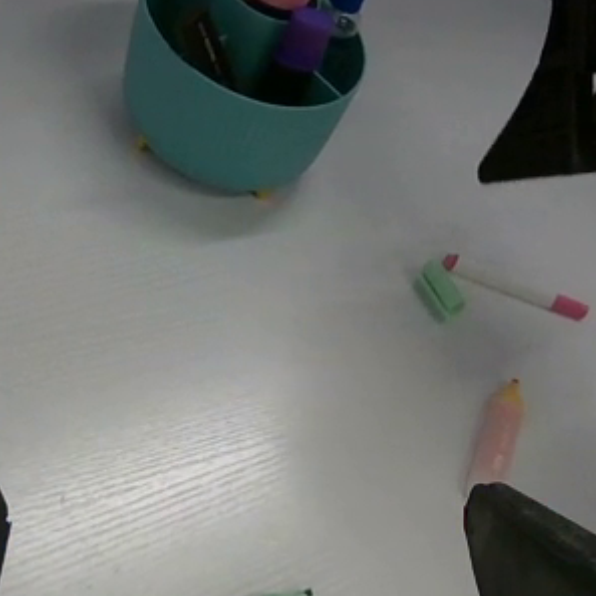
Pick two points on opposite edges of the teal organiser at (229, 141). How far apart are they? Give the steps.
Actual size ~ 14.1 cm
Edge pixels: (138, 4), (322, 147)
Apparent size = sqrt((322 - 138)**2 + (147 - 4)**2) = 233 px
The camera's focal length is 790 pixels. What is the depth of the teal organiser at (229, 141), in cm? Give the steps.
Distance from the camera = focal length * actual size / apparent size = 790 * 14.1 / 233 = 47.8 cm
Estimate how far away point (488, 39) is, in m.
0.744
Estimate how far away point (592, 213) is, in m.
0.673
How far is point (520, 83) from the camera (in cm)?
72.7
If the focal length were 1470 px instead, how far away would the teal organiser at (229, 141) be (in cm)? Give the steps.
Distance from the camera = focal length * actual size / apparent size = 1470 * 14.1 / 233 = 89.0 cm
